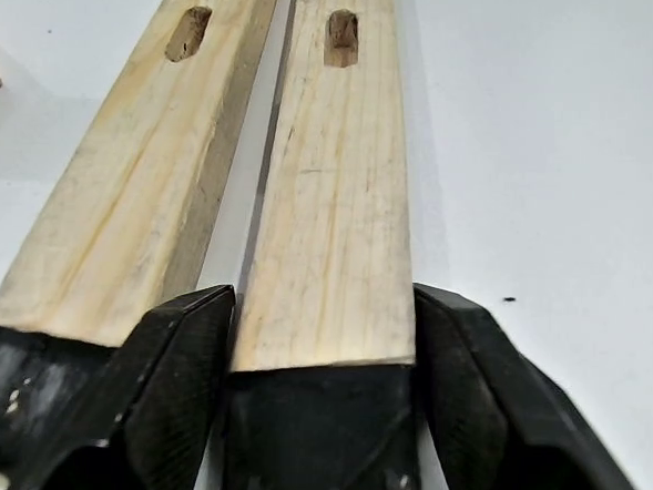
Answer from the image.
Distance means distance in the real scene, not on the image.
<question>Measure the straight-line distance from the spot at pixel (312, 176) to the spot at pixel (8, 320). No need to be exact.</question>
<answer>0.09 m</answer>
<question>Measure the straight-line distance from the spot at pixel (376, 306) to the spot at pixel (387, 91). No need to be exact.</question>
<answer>0.08 m</answer>
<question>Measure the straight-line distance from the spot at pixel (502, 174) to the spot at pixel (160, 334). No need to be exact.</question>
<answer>0.12 m</answer>
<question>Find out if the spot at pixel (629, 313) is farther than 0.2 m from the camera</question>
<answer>no</answer>
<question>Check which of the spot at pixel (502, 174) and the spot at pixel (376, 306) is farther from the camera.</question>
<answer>the spot at pixel (502, 174)</answer>
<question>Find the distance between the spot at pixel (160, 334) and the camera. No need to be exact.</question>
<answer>0.06 m</answer>
